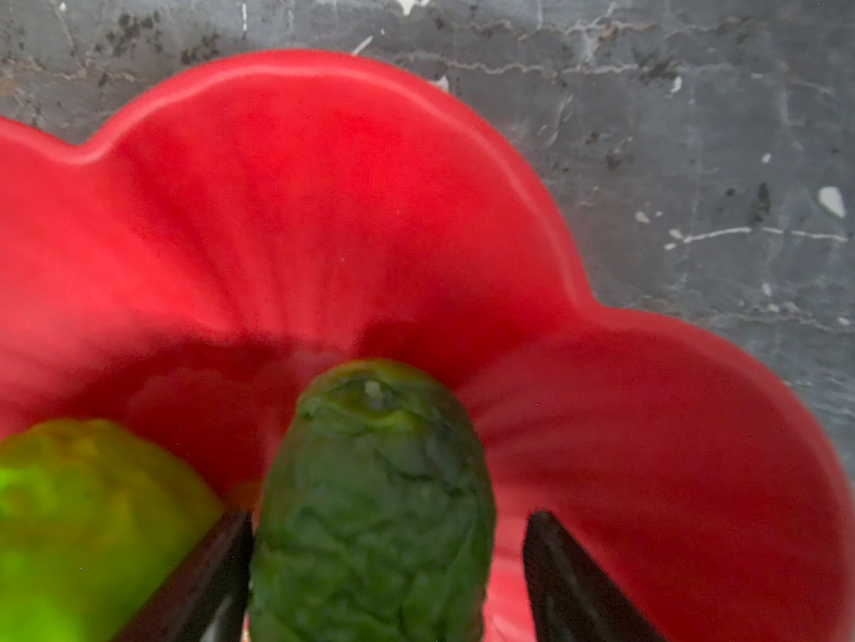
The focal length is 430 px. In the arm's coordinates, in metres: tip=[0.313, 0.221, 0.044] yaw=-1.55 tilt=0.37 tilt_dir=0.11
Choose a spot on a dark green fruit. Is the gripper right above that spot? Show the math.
Dark green fruit: at (374, 498)
Going straight down, the gripper lands at: (385, 528)
Offset right in the image ~ -0.002 m
Offset up in the image ~ 0.016 m
Image right, in the arm's axes = (cos(yaw), sin(yaw)) = (cos(-1.55), sin(-1.55)) = (0.021, -1.000)
Image up, in the arm's axes = (-sin(yaw), cos(yaw)) = (1.000, 0.021)
Move = offset right * image right + offset up * image up = -0.002 * (0.021, -1.000) + 0.016 * (1.000, 0.021) = (0.016, 0.002) m
Target = tip + move = (0.313, 0.221) + (0.016, 0.002) = (0.329, 0.223) m
Length of the move = sqrt(0.016**2 + 0.002**2) = 0.016 m
Lined up (within 0.02 m)? 0.016 < 0.02, so yes
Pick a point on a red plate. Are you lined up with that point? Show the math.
Red plate: at (334, 118)
Going straight down, the gripper lands at: (385, 528)
Offset right in the image ~ -0.008 m
Offset up in the image ~ 0.078 m
Image right, in the arm's axes = (cos(yaw), sin(yaw)) = (cos(-1.55), sin(-1.55)) = (0.021, -1.000)
Image up, in the arm's axes = (-sin(yaw), cos(yaw)) = (1.000, 0.021)
Move = offset right * image right + offset up * image up = -0.008 * (0.021, -1.000) + 0.078 * (1.000, 0.021) = (0.078, 0.010) m
Target = tip + move = (0.313, 0.221) + (0.078, 0.010) = (0.391, 0.231) m
Length of the move = sqrt(0.078**2 + 0.010**2) = 0.079 m
Lined up (within 0.02 m)? 0.079 >= 0.02, so no
